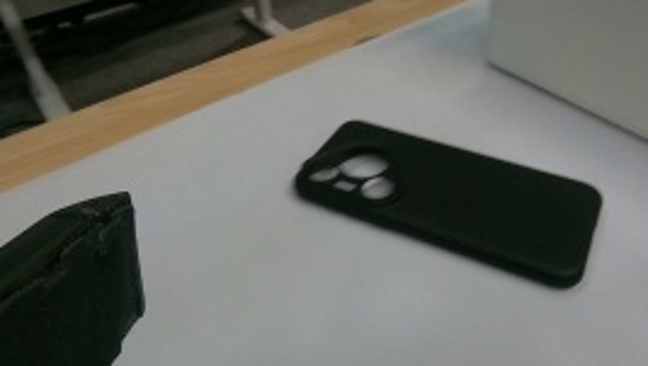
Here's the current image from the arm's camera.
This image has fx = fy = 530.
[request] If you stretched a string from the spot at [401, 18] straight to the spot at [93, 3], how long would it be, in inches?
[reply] My estimate is 70.4 in.
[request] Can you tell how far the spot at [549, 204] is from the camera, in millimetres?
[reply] Depth: 280 mm.
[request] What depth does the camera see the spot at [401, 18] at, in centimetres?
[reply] Maybe 53.4 cm.
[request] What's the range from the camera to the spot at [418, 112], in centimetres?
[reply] The camera is 36.9 cm from the spot at [418, 112].
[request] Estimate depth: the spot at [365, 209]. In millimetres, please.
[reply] 288 mm from the camera.
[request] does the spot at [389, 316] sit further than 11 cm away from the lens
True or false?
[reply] true
